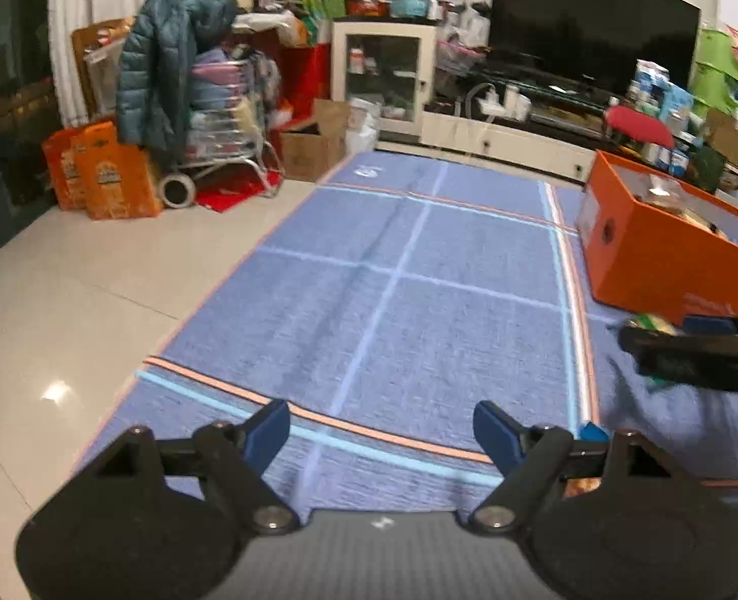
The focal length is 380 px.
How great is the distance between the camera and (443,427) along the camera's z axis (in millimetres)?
212

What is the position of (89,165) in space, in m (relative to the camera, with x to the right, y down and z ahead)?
(-1.145, -0.556, 1.157)

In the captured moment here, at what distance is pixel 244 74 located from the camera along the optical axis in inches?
43.38

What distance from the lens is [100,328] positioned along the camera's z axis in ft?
2.78

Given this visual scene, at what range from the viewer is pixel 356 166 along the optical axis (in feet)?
1.74

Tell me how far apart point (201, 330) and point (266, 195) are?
122.8cm

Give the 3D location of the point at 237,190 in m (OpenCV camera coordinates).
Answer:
(-0.525, -0.438, 1.405)

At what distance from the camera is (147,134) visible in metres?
1.07

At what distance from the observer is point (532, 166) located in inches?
55.90

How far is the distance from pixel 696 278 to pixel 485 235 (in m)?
0.23

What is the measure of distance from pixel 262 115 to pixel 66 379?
1.12m

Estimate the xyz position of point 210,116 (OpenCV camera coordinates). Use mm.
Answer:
(-557, -639, 1126)

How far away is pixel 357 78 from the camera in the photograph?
1.62 m

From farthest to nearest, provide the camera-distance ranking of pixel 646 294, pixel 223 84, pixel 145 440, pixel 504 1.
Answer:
pixel 504 1, pixel 223 84, pixel 646 294, pixel 145 440

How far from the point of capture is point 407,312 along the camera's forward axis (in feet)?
0.95

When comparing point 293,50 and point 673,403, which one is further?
point 293,50

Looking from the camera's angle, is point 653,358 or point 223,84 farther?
point 223,84

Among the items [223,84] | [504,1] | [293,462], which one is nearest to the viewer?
[293,462]

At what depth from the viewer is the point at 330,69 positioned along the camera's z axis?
5.249 feet

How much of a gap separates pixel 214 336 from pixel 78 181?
5.433 ft

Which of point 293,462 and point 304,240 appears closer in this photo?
point 293,462

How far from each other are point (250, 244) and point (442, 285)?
941 mm

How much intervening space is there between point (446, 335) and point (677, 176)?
5.386 feet
